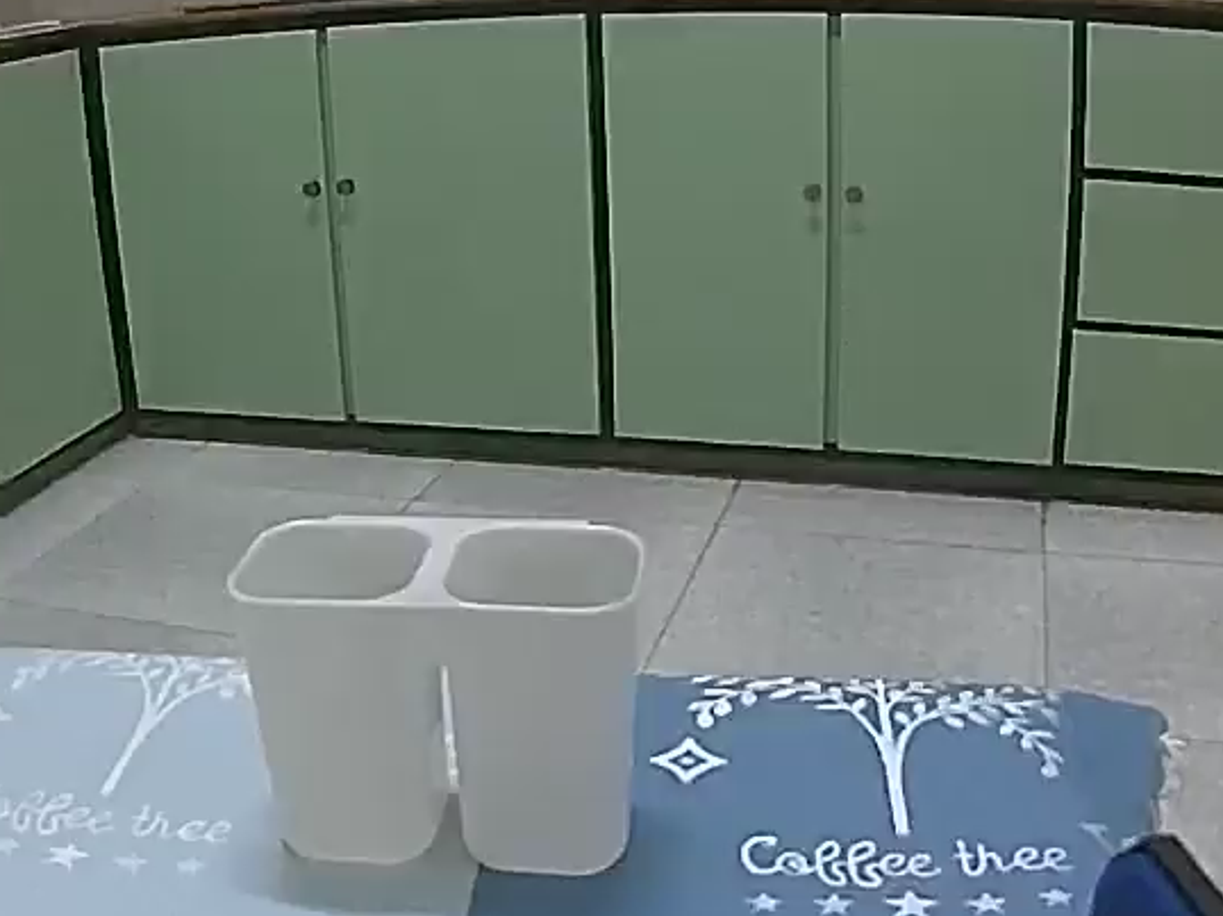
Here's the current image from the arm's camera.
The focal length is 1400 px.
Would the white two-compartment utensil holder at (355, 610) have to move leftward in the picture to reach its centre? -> no
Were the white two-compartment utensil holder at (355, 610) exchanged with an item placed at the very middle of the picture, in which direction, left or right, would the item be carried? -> left
